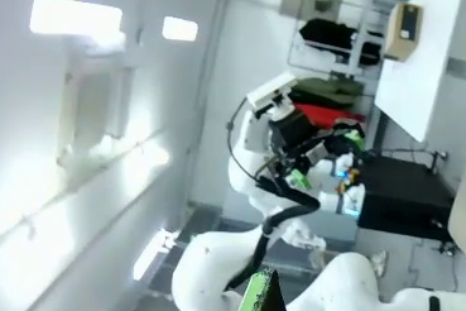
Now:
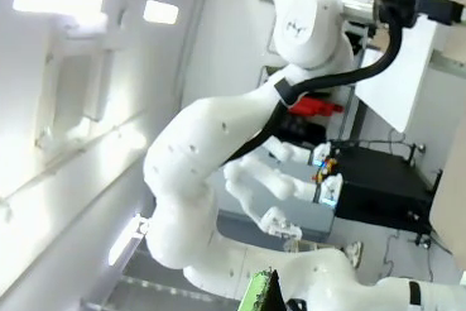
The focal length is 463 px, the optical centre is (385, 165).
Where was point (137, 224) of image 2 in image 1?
[162, 238]
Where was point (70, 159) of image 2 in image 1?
[92, 177]
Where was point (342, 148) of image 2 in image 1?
[365, 158]
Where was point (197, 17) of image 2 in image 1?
[217, 32]
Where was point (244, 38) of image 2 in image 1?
[263, 52]
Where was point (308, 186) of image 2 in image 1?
[331, 197]
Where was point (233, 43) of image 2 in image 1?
[252, 57]
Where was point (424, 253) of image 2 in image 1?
[449, 261]
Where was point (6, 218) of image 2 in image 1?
[29, 235]
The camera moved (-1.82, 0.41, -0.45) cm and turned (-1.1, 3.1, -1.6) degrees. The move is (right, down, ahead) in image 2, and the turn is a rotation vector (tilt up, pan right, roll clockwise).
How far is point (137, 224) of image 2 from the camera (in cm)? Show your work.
Same point in image 1: (162, 238)
Lens distortion: too large to triangulate
Depth by eye ≈ 431.7 cm
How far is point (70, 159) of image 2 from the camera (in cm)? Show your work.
Same point in image 1: (92, 177)
Lens distortion: too large to triangulate
Depth by eye ≈ 265.4 cm
